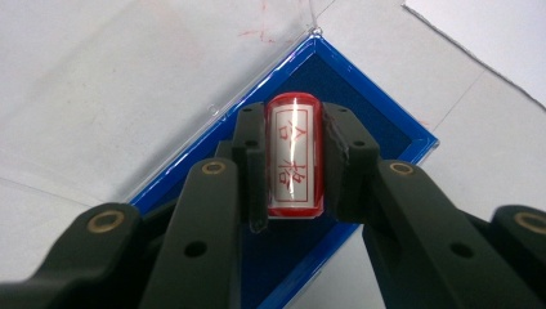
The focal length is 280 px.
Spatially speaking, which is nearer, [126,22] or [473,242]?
[473,242]

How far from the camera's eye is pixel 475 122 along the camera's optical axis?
0.151 metres

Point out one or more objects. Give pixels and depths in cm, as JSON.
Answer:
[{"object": "blue-rimmed ink pad case", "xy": [386, 121], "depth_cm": 13.8}]

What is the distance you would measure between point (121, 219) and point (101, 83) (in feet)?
0.412

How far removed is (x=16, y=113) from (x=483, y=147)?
25.7cm

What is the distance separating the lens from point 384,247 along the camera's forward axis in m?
0.075

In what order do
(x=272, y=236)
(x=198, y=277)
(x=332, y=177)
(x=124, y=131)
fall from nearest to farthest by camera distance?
(x=198, y=277) → (x=332, y=177) → (x=272, y=236) → (x=124, y=131)

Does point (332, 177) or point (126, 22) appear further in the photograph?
point (126, 22)

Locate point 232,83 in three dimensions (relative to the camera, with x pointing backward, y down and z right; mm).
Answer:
(-156, -40, -22)

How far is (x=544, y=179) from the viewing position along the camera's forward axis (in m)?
0.146

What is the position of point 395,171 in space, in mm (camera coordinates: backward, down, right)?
(-78, 5, 35)

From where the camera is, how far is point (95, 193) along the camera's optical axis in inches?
5.77

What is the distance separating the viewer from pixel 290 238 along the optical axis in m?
0.128

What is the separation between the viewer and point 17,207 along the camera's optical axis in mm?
145

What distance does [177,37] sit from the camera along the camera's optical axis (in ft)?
0.529

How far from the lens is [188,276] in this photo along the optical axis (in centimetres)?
4.9

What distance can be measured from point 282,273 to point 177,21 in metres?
0.150

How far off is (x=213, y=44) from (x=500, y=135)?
6.58 inches
